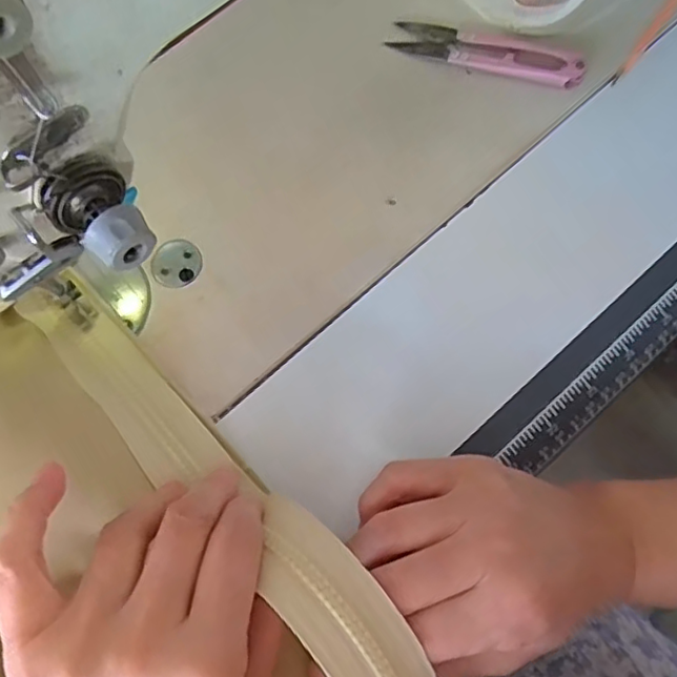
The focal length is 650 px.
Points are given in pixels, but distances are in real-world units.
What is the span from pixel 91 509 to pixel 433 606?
0.137 metres

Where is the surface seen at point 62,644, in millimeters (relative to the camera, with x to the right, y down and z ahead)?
(-82, 91, 193)

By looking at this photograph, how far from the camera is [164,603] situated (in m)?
0.200

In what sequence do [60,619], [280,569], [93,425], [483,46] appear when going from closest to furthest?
[60,619]
[280,569]
[93,425]
[483,46]

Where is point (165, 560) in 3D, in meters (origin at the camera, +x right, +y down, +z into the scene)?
(-0.056, 0.071, 0.210)

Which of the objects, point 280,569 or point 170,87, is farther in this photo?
point 170,87

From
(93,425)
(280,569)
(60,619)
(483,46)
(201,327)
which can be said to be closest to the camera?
(60,619)

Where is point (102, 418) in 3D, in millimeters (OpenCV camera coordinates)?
(-101, 34, 278)

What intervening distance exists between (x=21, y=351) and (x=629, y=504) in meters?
0.266

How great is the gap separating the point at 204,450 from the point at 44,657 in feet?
0.352

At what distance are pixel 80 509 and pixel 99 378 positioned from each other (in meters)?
0.062

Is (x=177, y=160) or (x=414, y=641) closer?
(x=414, y=641)

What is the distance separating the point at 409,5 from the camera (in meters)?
0.361

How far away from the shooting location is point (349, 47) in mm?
351

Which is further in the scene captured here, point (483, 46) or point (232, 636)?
point (483, 46)

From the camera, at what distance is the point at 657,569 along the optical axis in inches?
10.42

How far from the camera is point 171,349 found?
0.306 m

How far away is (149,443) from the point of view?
28.2cm

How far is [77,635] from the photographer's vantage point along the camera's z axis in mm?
194

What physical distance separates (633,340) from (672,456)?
773 millimetres

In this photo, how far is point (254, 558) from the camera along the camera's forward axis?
22.3cm

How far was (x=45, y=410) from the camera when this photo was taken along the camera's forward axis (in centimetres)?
27.0
